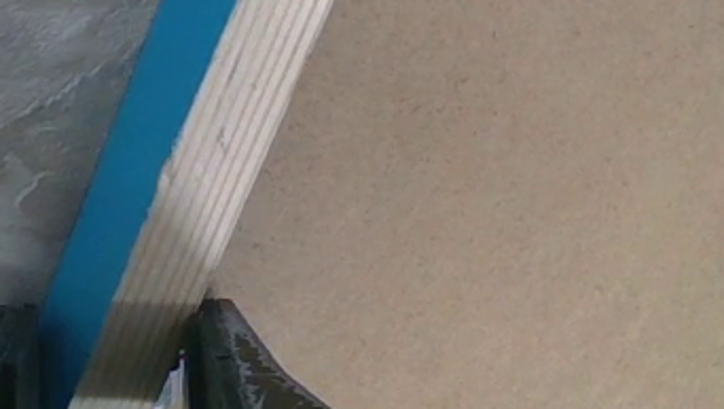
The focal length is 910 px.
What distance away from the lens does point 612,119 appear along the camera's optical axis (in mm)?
189

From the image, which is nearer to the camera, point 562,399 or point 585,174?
point 585,174

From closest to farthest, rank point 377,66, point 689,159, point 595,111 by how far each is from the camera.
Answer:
point 377,66 < point 595,111 < point 689,159

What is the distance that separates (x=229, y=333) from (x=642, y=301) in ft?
0.421

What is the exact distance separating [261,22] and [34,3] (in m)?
0.032

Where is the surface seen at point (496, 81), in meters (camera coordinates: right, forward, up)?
(0.023, 0.169, 0.022)

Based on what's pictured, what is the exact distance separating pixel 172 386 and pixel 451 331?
0.063 m

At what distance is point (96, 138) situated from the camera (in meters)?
0.135

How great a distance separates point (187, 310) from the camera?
141 millimetres

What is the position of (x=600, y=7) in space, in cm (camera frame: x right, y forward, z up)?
(4.1, 17.3, 3.5)

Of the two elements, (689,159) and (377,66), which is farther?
(689,159)

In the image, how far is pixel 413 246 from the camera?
178 mm

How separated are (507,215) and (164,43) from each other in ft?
0.276

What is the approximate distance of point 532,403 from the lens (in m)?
0.223

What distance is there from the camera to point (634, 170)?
0.657 feet

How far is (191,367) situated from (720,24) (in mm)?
124

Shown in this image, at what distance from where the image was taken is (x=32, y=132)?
129 mm

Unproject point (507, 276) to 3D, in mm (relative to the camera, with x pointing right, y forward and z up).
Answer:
(28, 196, -14)

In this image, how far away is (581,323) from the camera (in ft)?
0.712

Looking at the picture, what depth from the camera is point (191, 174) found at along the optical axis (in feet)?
0.427

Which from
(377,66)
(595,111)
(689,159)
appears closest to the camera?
(377,66)

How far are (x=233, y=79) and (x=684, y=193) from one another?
0.122 metres
